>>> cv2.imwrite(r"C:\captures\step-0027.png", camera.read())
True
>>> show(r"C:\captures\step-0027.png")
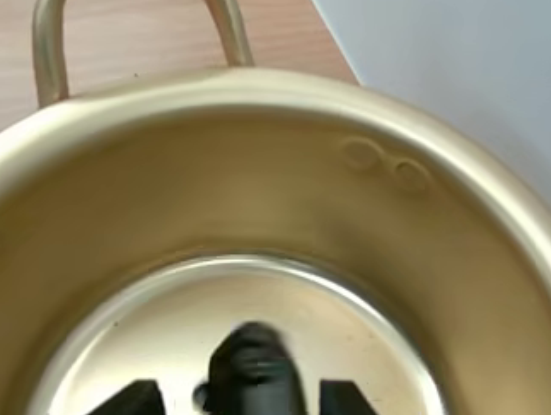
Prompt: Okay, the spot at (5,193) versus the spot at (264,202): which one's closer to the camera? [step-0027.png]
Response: spot at (5,193)

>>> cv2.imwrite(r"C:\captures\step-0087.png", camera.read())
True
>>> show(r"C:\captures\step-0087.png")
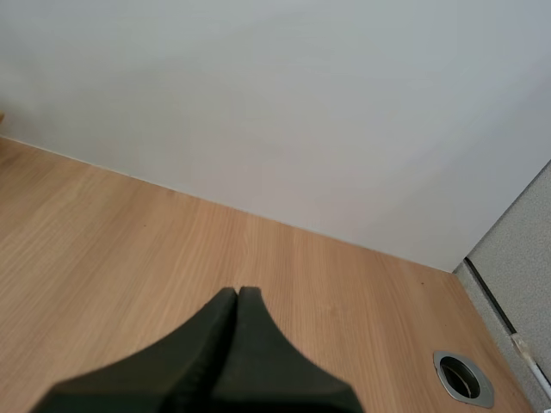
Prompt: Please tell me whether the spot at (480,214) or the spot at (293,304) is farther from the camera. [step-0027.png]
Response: spot at (293,304)

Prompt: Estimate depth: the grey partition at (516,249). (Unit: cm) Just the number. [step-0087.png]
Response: 52.3

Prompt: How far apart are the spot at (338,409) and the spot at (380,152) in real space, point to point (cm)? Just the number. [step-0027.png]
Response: 9.0

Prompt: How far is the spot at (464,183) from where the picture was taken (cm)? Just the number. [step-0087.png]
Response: 52.4

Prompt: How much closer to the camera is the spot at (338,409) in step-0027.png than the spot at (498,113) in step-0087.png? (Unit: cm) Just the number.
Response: 36.1

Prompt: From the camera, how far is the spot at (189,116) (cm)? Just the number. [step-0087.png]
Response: 48.1

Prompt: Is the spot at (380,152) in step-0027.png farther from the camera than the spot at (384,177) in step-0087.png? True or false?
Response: False

